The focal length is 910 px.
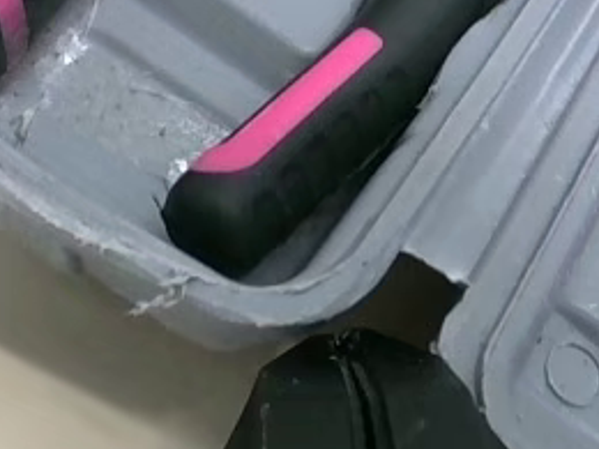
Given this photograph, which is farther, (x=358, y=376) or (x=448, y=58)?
(x=448, y=58)

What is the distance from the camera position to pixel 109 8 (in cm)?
10.8

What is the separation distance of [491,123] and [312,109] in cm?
1.9

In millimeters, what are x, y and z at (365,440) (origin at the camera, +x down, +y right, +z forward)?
(17, 5, 70)

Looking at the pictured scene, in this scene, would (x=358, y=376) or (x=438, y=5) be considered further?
(x=438, y=5)

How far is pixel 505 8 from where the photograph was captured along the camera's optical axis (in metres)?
0.105

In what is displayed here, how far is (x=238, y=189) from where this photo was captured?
0.089m

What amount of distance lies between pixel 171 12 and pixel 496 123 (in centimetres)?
4.1

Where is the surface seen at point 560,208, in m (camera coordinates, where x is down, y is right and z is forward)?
(-0.002, 0.027, 0.095)

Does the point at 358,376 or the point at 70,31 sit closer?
the point at 358,376

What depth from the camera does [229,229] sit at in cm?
8.9

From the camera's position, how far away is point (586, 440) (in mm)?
92

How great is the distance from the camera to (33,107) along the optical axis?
0.335 ft

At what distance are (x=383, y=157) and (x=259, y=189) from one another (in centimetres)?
1.7

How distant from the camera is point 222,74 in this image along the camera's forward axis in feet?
0.355

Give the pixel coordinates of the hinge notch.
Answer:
(402, 300)

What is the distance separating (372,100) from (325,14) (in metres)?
0.018

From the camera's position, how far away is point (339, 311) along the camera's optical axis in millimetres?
84
